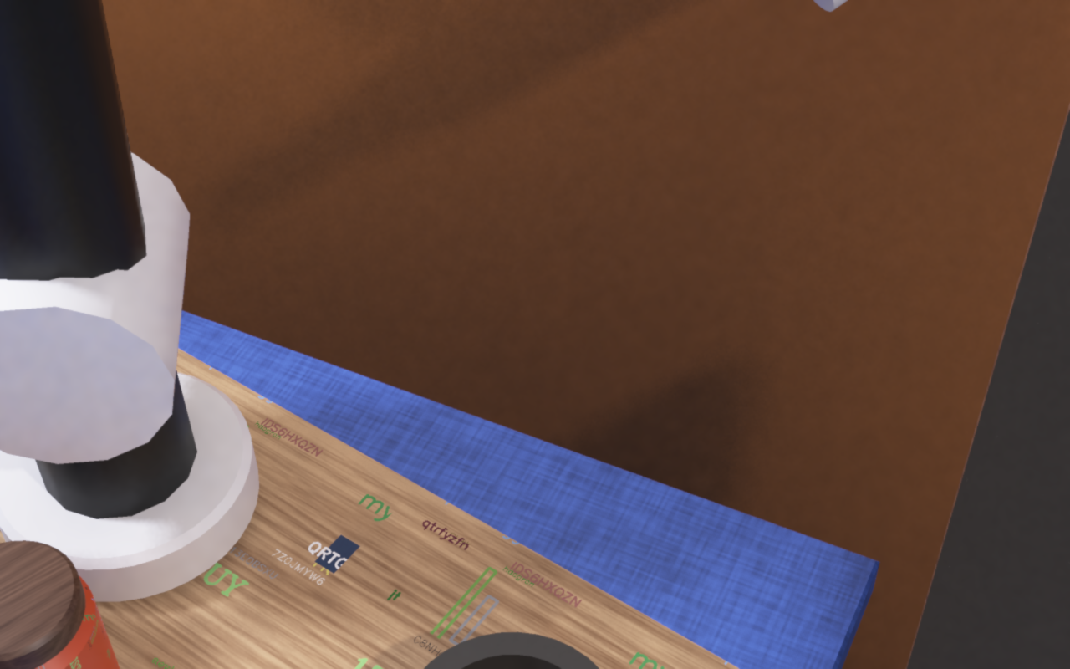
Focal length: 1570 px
Input: what depth is the point at (143, 487) at
In mm, please. Answer in JSON.
Output: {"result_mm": 773}
Input: Does the point at (515, 640) appear deeper in the image than the point at (261, 473)? Answer in JSON.
Output: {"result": false}
Input: Determine whether the point at (3, 532) is located at a distance greater than 400 mm from the camera. Answer in JSON.
Output: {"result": true}
Input: What's the distance to the point at (23, 212) from the camera position in mm? Answer in JSON.
Output: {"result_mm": 636}
Input: For this image, determine the depth of the point at (624, 85). In mm, please. Answer in JSON.
Output: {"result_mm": 1068}
Input: What distance is the point at (128, 462) from the camera at in mm? Answer in JSON.
Output: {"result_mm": 756}
